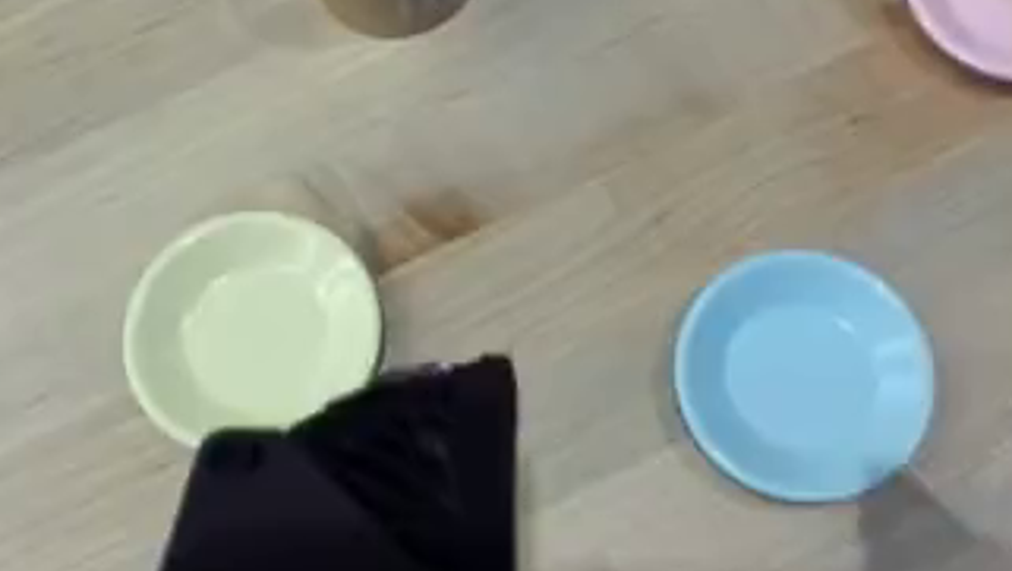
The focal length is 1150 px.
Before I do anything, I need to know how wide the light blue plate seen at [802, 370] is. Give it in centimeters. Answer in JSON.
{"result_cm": 7.9}

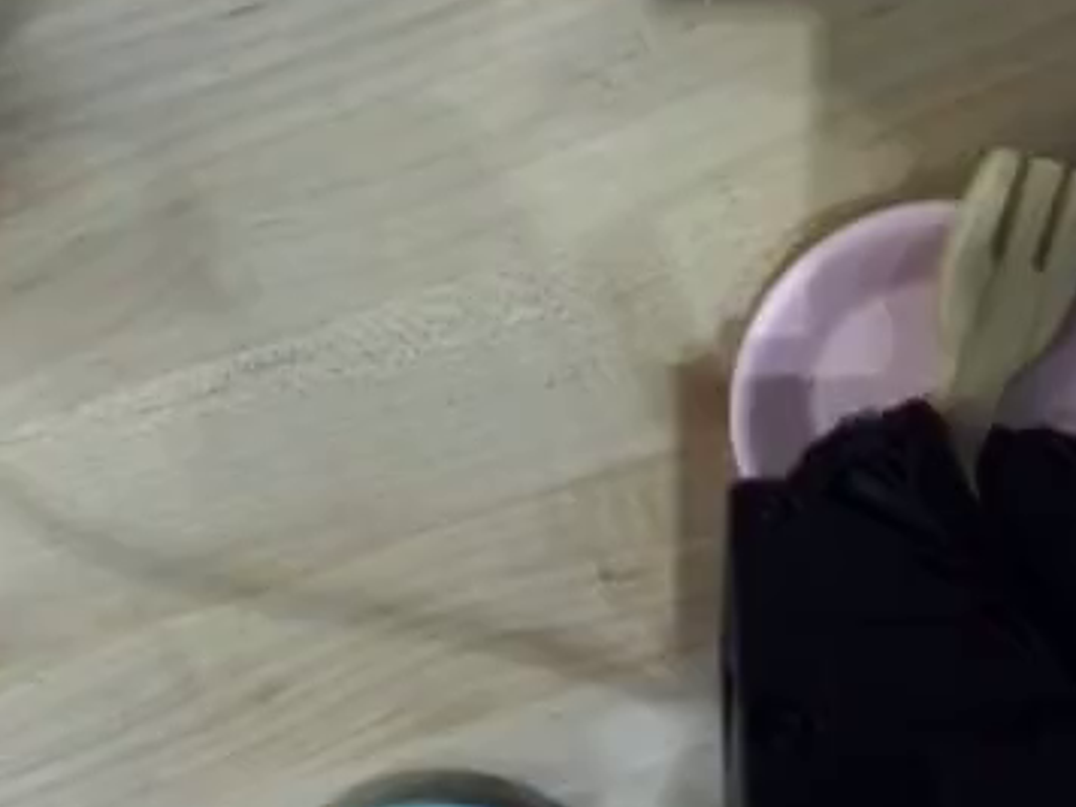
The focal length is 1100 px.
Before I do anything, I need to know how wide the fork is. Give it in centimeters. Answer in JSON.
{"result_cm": 2.4}

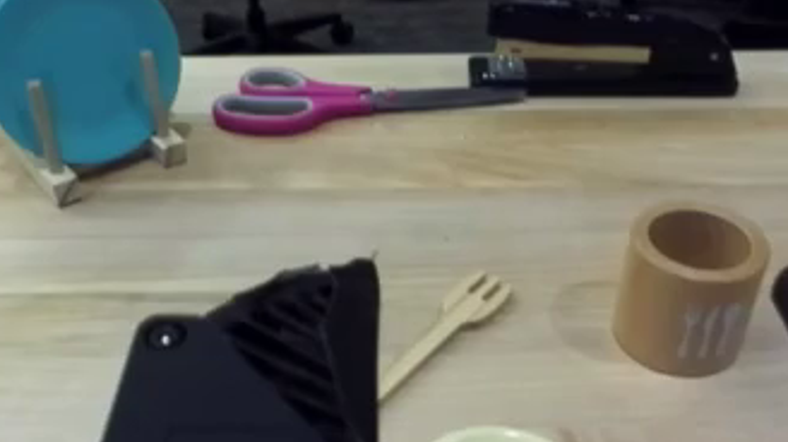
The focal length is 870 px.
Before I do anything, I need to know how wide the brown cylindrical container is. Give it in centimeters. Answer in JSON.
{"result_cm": 5.5}

